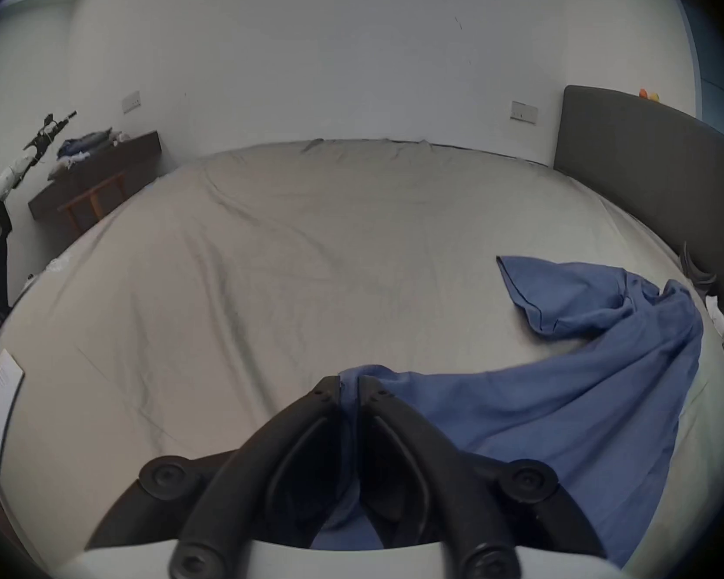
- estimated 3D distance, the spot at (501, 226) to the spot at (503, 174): 459 millimetres.
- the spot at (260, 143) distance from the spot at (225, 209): 840 millimetres.
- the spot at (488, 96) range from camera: 851 millimetres.
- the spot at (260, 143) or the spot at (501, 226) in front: The spot at (501, 226).
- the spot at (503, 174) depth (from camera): 686 millimetres.
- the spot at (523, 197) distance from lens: 525 millimetres.
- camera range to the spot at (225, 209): 440 millimetres.
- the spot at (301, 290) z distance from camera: 266 millimetres.
